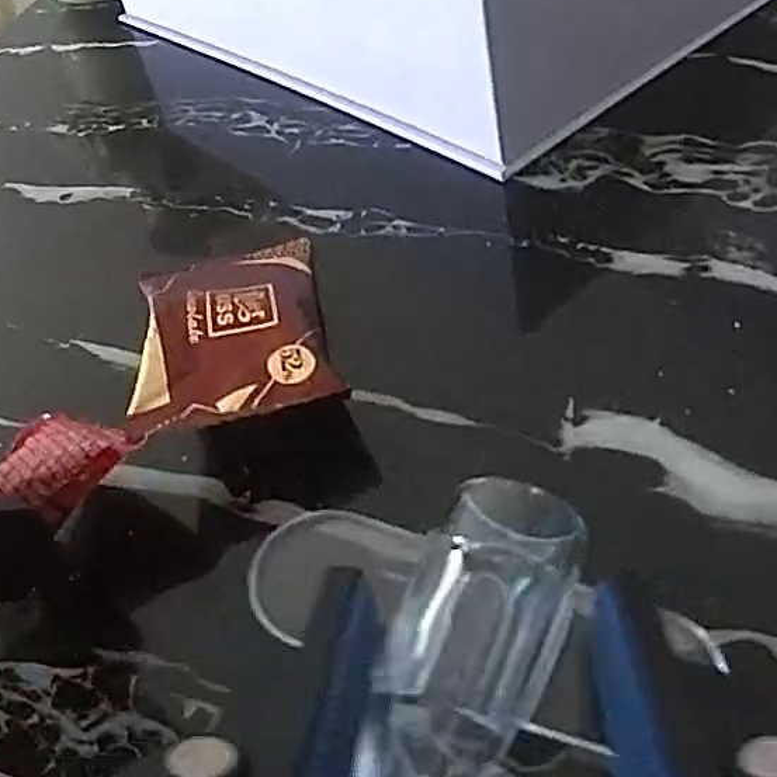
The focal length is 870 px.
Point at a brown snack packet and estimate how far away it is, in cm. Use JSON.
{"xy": [231, 342], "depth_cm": 16.7}
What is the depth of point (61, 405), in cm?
18.1
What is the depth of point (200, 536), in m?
0.154
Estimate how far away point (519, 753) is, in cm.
12.2
